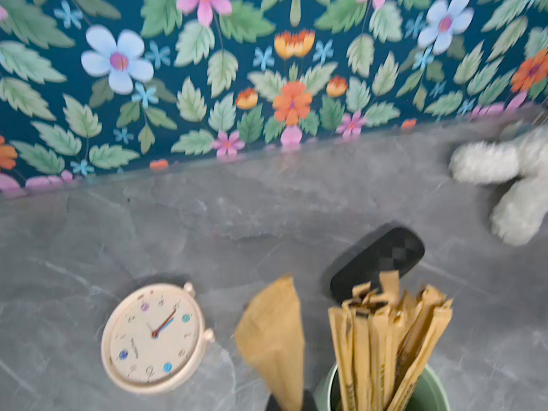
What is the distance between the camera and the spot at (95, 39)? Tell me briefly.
Its depth is about 44.8 cm.
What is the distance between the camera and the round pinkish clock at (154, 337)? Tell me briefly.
Its depth is about 41.9 cm.
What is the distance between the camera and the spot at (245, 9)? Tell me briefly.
Its depth is about 45.5 cm.
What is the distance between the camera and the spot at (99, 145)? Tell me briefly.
Its depth is about 57.0 cm.
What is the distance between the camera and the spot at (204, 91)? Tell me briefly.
Its depth is about 53.4 cm.
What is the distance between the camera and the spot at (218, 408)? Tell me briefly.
Its depth is about 39.7 cm.
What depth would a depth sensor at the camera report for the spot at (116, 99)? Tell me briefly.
It's 51.6 cm away.
